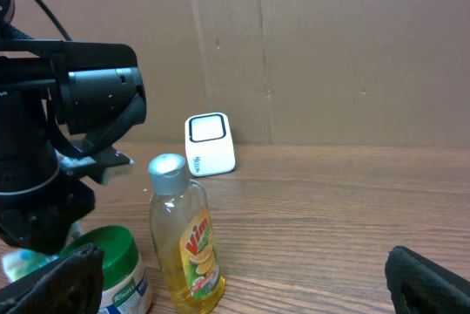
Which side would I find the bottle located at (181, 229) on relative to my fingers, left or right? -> Left, as far as I can tell.
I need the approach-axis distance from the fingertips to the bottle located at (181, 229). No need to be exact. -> 0.12 meters.
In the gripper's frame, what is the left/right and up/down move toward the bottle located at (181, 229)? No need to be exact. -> It's 0.06 meters to the left and 0.09 meters down.
